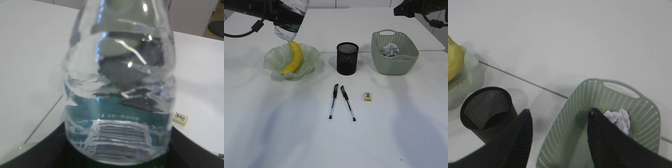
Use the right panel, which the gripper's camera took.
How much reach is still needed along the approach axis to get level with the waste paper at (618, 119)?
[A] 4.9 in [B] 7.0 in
[B] 7.0 in

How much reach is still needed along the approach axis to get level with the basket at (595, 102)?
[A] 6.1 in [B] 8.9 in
[B] 8.9 in

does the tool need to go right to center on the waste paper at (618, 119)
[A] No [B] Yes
[B] Yes

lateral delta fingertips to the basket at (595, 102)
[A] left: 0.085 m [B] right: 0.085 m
[B] right: 0.085 m

